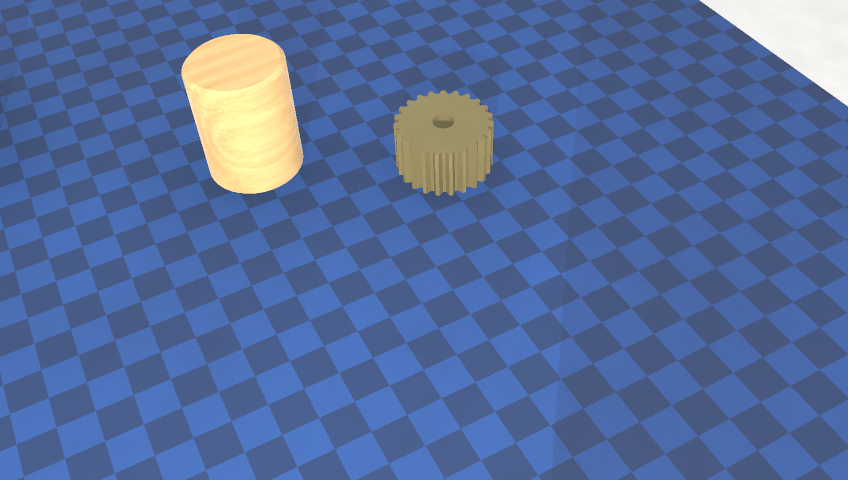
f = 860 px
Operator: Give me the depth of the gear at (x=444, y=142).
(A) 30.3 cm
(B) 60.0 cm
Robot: A
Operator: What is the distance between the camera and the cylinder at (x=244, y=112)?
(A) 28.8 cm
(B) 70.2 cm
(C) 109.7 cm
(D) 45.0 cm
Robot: A
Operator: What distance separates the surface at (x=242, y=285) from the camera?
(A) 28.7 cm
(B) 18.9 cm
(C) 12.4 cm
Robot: A
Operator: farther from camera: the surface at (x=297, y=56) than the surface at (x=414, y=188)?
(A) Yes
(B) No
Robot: A
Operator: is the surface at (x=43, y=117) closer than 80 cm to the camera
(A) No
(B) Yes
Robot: B
